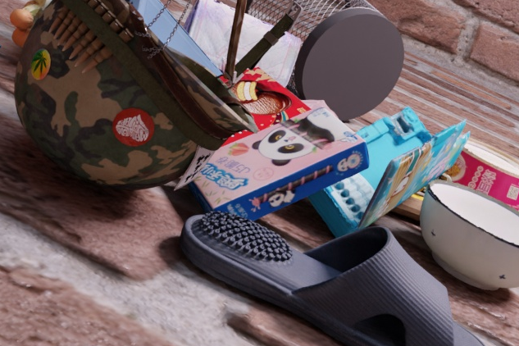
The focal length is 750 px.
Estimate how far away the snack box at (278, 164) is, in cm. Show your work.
Opposite edges: (198, 200), (355, 133)
Real span ≈ 15.8 cm
Span in pixels = √((355 - 198)² + (200 - 133)²) = 171 px
Distance = focal length × real span / span in pixels = 750 × 15.8 / 171 = 69.3 cm
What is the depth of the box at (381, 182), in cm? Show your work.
Opposite edges: (323, 221), (464, 121)
Real span ≈ 18.6 cm
Span in pixels = √((464 - 323)² + (221 - 121)²) = 173 px
Distance = focal length × real span / span in pixels = 750 × 18.6 / 173 = 80.6 cm
